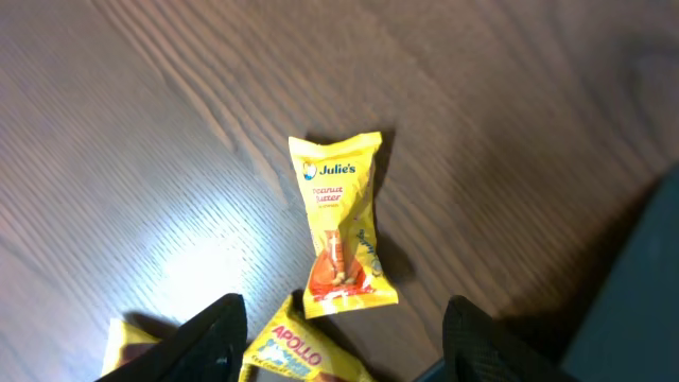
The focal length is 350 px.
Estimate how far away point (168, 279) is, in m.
0.268
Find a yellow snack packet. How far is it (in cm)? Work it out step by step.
Position in the image: (347, 285)
Endpoints: (336, 143), (351, 309)
Span in the image = √((351 - 336)² + (309 - 143)²) = 167 px
True span ≈ 11.1 cm
Depth = focal length · true span / span in the image = 350 · 11.1 / 167 = 23.3 cm
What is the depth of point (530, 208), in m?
0.244
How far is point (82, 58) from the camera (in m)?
0.267
